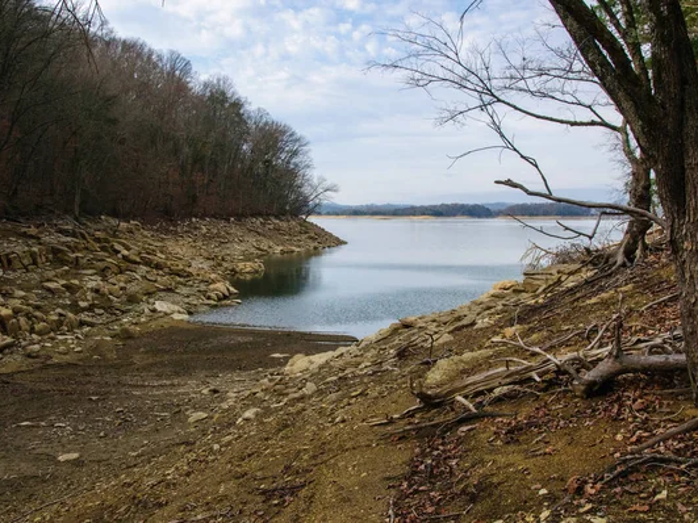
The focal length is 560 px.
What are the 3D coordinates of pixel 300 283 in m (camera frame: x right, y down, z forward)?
(-2.53, 1.13, 29.06)

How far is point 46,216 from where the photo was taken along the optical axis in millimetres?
26579

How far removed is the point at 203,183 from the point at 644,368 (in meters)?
48.3

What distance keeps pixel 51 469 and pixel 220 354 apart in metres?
6.48

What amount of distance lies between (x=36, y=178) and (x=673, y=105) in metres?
30.5

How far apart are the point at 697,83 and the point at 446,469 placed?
268 cm

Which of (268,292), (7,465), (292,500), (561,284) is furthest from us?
(268,292)

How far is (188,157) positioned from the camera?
47.9 meters

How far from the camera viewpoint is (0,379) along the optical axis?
1013cm

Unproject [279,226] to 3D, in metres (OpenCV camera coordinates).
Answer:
(-7.13, -3.55, 57.19)

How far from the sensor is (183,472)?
5580 millimetres

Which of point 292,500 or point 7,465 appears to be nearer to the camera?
point 292,500

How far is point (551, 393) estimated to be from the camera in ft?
13.9

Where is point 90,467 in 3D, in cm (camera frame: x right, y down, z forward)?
(-309, 245, 664)

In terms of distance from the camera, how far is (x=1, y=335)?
1218 cm

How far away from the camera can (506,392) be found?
4431 mm

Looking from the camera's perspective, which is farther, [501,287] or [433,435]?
[501,287]

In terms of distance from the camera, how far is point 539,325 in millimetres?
7106

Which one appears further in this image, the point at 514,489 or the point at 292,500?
the point at 292,500

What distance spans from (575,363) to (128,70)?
148 ft

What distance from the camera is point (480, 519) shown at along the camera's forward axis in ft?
9.53

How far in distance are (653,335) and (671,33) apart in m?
2.39

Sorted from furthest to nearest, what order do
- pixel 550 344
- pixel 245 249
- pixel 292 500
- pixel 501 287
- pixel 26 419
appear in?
pixel 245 249, pixel 501 287, pixel 26 419, pixel 550 344, pixel 292 500
